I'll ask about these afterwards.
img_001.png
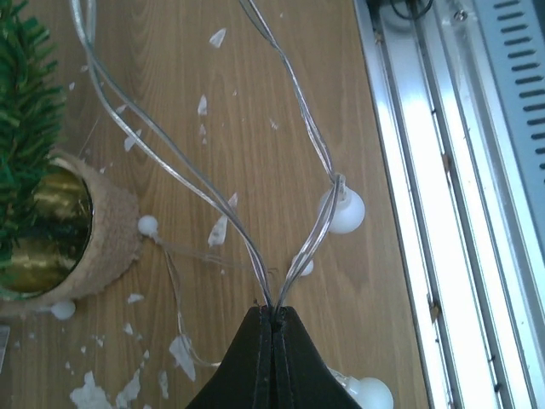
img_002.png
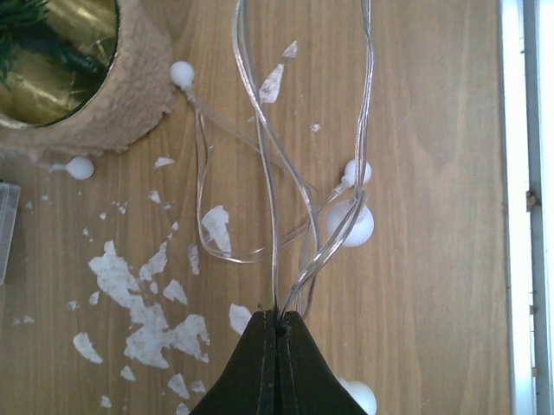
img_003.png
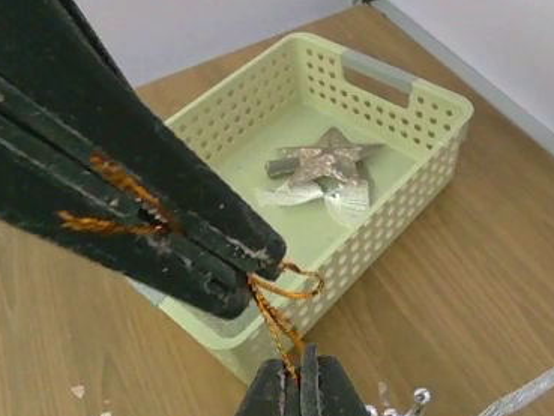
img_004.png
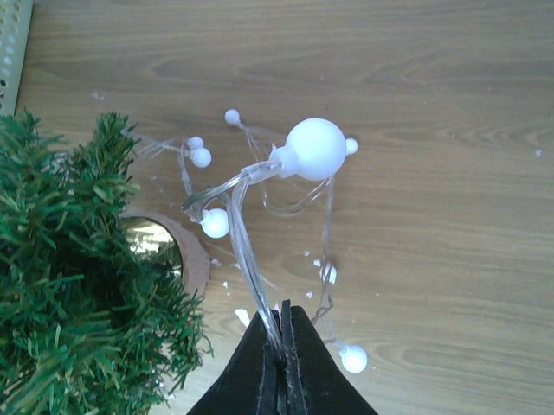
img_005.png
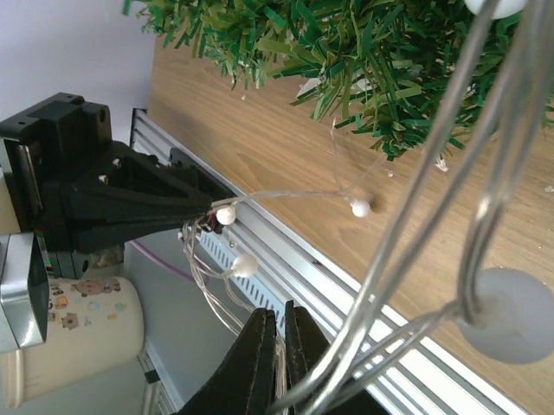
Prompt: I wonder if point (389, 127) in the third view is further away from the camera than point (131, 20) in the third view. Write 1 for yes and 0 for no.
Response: 0

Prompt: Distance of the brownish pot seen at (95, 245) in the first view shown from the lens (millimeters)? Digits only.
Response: 210

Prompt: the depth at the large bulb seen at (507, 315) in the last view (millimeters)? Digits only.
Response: 233

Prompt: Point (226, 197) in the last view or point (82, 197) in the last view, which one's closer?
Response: point (82, 197) in the last view

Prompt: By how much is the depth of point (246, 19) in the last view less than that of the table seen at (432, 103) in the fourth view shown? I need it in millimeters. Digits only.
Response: 233

